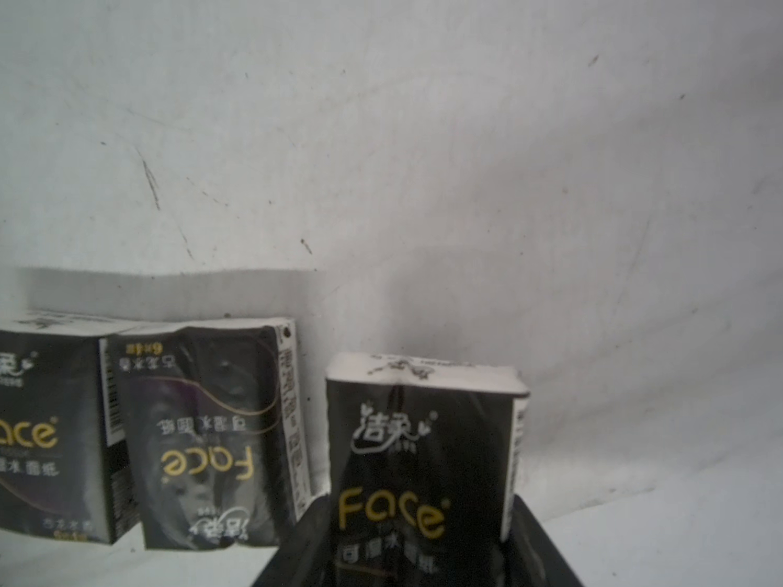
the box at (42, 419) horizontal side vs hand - Left
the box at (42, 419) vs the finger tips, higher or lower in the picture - Higher
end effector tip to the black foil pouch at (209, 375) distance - 7 cm
